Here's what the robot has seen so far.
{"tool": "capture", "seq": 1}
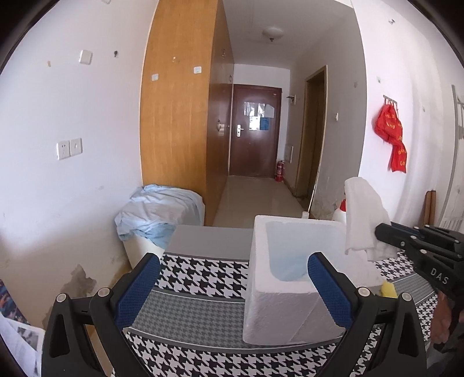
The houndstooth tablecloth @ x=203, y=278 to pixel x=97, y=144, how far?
About 40.0 in.
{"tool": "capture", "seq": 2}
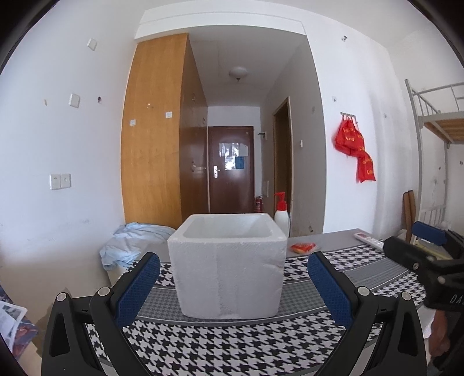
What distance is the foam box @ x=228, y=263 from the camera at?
About 9.8 in from the camera.
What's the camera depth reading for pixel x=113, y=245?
43.2 in from the camera.
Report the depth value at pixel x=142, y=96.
Around 51.3 in.
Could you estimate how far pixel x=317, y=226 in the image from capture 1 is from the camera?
Estimated at 11.9 in.
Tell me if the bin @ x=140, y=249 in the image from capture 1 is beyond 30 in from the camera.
Yes.
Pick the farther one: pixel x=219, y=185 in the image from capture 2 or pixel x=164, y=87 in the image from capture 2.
Probably pixel x=219, y=185 in the image from capture 2.
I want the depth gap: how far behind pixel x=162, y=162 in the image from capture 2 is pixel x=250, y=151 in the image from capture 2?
98.7 in behind.
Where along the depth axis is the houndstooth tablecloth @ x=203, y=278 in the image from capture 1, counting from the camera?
Roughly 14.8 in from the viewpoint.
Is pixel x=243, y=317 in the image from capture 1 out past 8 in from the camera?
Yes.
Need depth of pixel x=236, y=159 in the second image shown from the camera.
Pixel x=236, y=159 in the second image shown sits about 155.5 in away.
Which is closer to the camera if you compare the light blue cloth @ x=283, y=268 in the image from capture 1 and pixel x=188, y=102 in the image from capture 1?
the light blue cloth @ x=283, y=268 in the image from capture 1
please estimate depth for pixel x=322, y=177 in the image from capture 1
76.0 in or so.
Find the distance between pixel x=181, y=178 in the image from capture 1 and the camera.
Close to 56.3 in.
